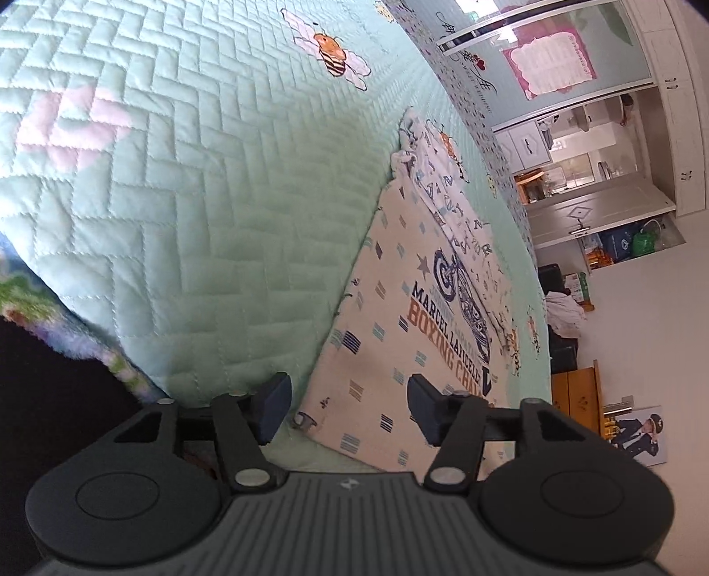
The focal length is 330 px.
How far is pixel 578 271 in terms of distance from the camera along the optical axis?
7.920 feet

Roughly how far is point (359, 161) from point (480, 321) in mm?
273

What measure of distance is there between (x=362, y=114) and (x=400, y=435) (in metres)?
0.301

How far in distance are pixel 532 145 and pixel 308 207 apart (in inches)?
105.37

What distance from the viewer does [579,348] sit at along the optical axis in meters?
1.985

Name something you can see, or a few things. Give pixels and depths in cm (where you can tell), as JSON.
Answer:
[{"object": "cream T-shirt", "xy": [426, 310], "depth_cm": 29.1}, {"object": "dark floor", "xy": [52, 399]}, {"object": "open doorway", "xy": [586, 167], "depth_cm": 382.3}, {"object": "mint green quilted bedspread", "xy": [176, 198], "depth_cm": 12.4}]

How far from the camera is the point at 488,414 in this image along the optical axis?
88mm

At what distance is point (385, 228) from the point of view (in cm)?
26.5

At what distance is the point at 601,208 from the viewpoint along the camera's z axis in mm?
2453

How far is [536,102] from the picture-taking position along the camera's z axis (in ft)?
6.300

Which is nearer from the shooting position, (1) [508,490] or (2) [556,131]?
(1) [508,490]

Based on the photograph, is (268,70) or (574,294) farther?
(574,294)

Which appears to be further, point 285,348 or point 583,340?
point 583,340

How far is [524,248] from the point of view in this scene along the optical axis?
110.7 centimetres

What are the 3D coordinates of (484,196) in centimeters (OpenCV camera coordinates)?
(31.2, -22.2, 73.4)

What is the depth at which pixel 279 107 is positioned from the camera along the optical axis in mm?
207

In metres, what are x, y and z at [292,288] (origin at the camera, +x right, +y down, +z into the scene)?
(-0.032, 0.000, 0.170)

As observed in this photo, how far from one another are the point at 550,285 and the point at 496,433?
7.359 ft
